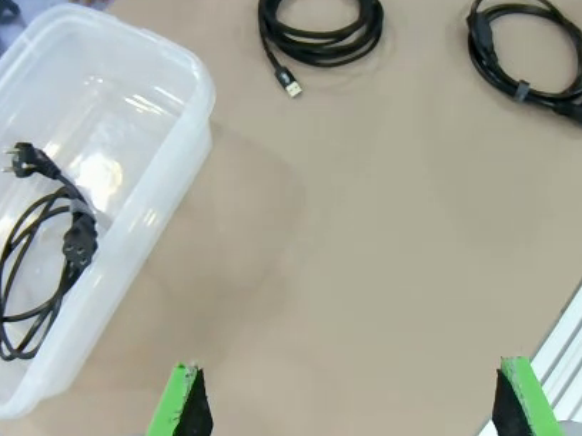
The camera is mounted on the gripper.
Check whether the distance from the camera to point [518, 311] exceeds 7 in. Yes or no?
Yes
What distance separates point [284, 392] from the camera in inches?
17.0 in
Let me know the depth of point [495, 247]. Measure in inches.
17.9 in
